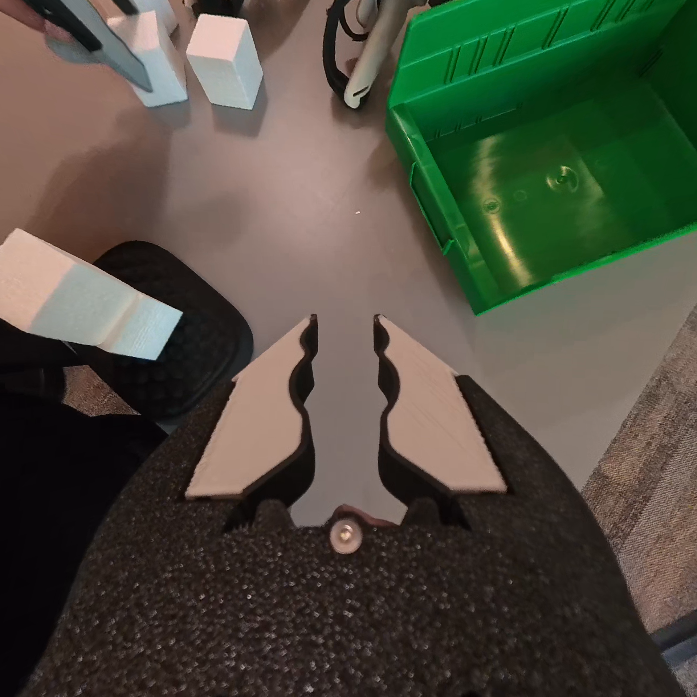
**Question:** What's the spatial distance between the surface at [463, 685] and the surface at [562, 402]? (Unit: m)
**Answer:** 0.281

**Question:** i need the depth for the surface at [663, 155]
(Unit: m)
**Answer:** 0.289

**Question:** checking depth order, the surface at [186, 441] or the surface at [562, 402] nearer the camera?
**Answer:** surface at [186, 441]

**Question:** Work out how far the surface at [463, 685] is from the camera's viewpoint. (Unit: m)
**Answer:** 0.037

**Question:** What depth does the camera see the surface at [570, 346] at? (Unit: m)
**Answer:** 0.266

